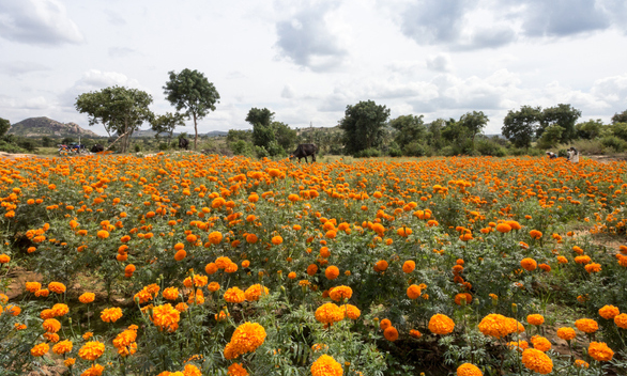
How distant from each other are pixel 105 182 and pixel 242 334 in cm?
453

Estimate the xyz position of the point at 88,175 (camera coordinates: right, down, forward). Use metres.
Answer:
(-4.57, -0.25, 5.69)

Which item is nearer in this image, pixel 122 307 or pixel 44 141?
pixel 122 307

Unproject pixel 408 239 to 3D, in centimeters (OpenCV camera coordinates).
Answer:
(95, 53, 310)

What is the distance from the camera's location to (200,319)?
6.22 feet

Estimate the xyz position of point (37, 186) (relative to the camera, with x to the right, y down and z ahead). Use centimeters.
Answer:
(-468, -3, 470)

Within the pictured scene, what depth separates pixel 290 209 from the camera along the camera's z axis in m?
3.73

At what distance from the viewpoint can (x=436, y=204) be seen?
5.87 meters

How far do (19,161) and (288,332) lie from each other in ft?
27.6

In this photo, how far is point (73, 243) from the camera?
3302 millimetres

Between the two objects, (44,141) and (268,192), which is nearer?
(268,192)

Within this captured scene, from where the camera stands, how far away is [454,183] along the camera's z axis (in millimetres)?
6490

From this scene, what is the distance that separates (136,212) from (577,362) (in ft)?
16.4

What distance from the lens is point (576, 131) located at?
43.7 metres

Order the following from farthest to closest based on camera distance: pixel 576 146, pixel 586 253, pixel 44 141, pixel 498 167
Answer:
pixel 44 141 > pixel 576 146 > pixel 498 167 > pixel 586 253

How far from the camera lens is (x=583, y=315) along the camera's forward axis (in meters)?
3.66

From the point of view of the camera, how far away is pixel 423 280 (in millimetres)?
2803

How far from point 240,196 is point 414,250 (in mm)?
2531

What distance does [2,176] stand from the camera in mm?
4567

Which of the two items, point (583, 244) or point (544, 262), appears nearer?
point (544, 262)

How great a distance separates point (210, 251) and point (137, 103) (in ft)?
126

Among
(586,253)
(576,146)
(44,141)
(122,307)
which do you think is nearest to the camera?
(122,307)

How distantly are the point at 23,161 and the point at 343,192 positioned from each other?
25.2ft
